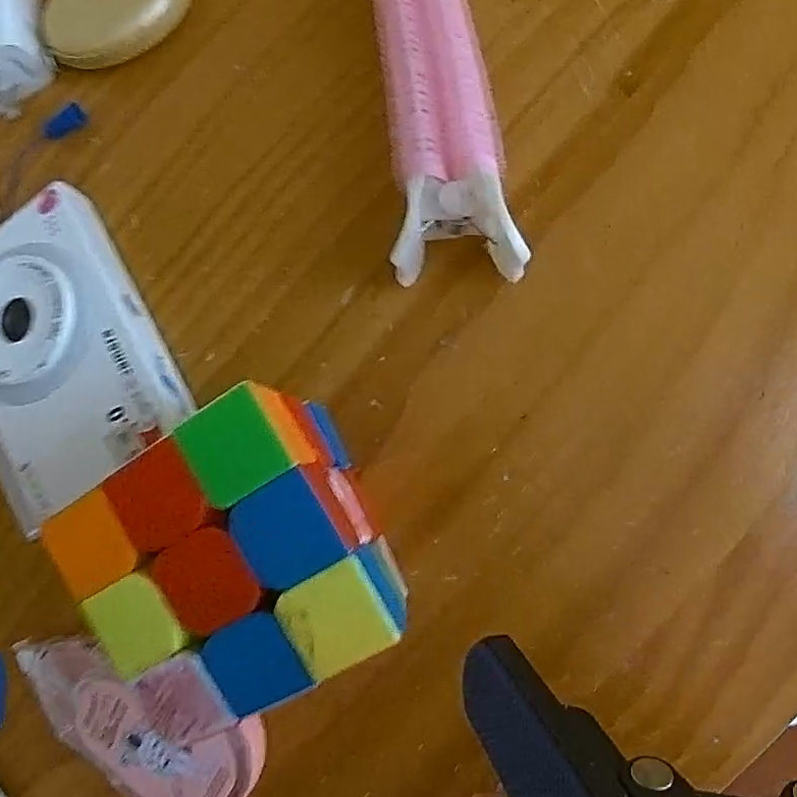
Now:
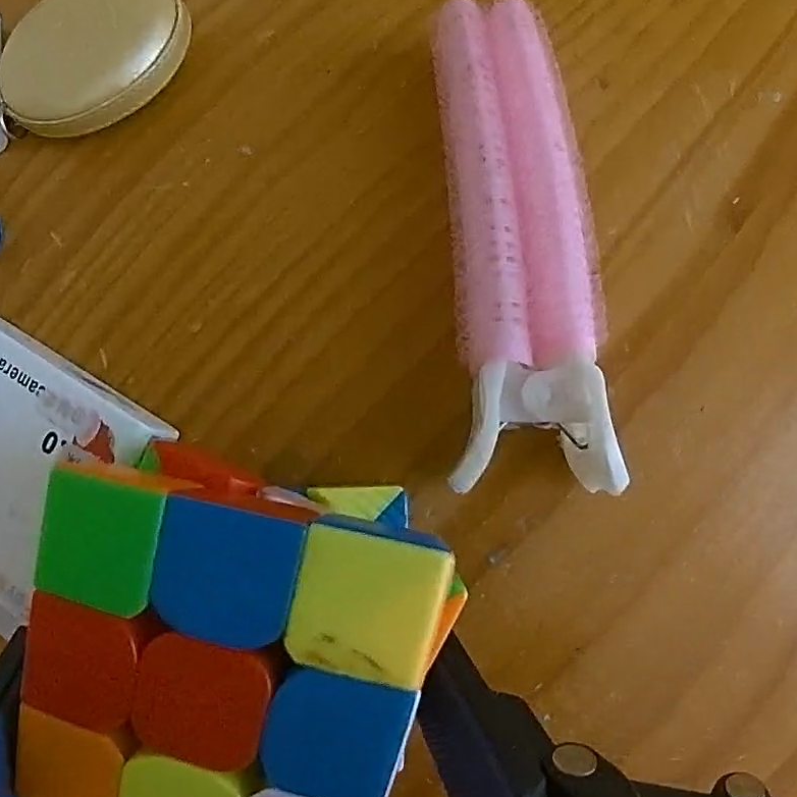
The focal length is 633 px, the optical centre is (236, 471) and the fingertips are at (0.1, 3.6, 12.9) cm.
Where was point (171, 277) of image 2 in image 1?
[185, 159]
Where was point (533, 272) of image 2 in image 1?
[442, 118]
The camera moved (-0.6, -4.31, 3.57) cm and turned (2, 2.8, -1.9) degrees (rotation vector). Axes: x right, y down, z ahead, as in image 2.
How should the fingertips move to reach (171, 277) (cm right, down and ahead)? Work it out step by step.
Same point in image 1: (185, 159)
Lens distortion: too large to triangulate
Depth ≈ 13.5 cm
Right of the camera ≈ -1.4 cm
Down from the camera ≈ -4.3 cm
Offset = (right, down, depth) − fingertips = (-1.4, -4.3, 13.5) − (0.1, 3.6, 12.9) = (-1.5, -7.9, 0.6) cm
Would closing now pinch that exact spot? no
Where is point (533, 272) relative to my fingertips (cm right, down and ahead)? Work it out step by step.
Same point in image 1: (442, 118)
Lens distortion: too large to triangulate
Depth ≈ 9.6 cm
Right of the camera ≈ 5.1 cm
Down from the camera ≈ -3.4 cm
Offset = (right, down, depth) − fingertips = (5.1, -3.4, 9.6) − (0.1, 3.6, 12.9) = (5.0, -7.0, -3.3) cm
Would closing now pinch that exact spot? no
